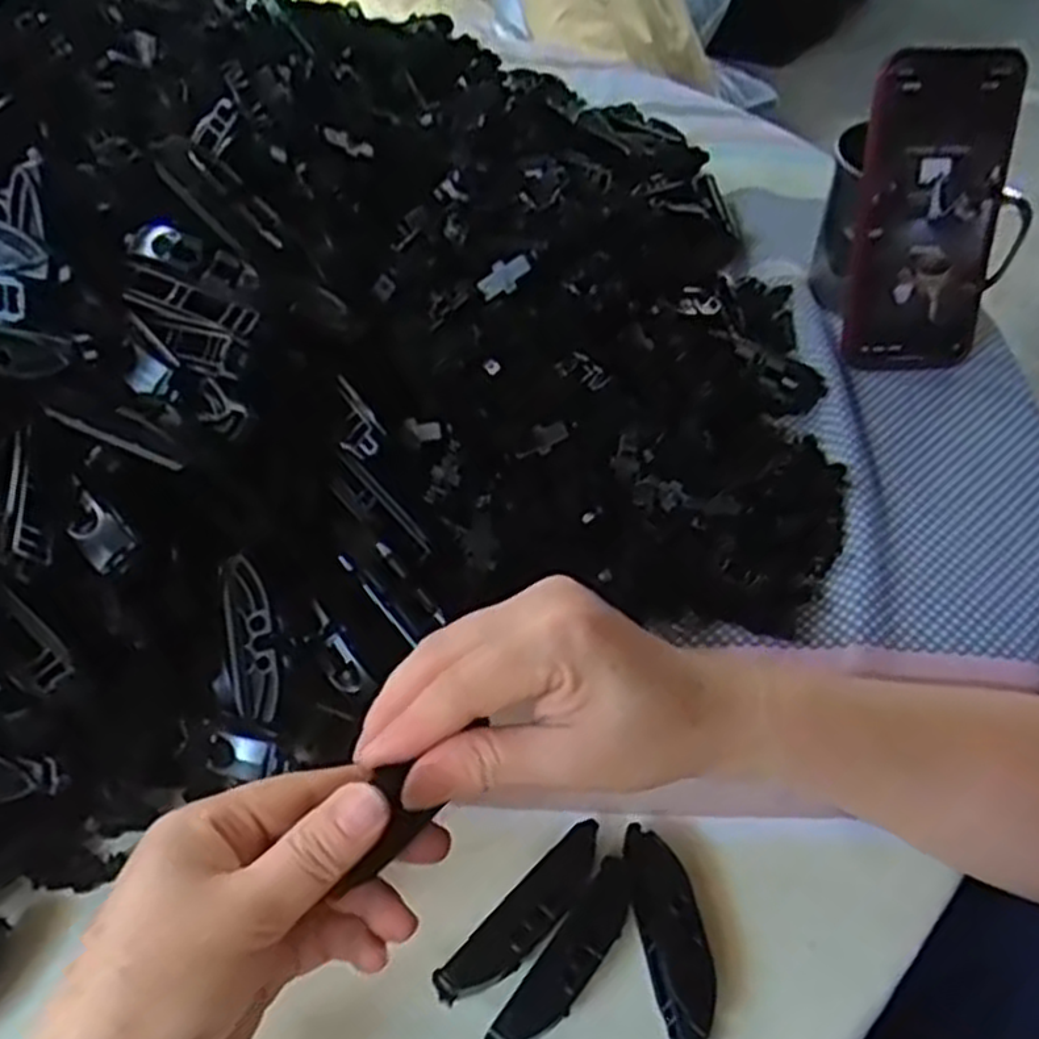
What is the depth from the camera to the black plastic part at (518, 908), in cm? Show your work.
Opposite edges: (597, 833), (440, 1000)
Real size parallel to the image plane ≈ 8.1 cm
Size in the image = √((597 - 440)² + (1000 - 833)²) = 229 px
Focal length ≈ 950 px
Distance = focal length × real size / size in the image = 950 × 8.1 / 229 = 33.6 cm
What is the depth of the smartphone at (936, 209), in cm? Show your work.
Opposite edges: (967, 48), (922, 368)
Real size parallel to the image plane ≈ 17.3 cm
Size in the image = √((967 - 922)² + (368 - 48)²) = 323 px
Distance = focal length × real size / size in the image = 950 × 17.3 / 323 = 50.9 cm
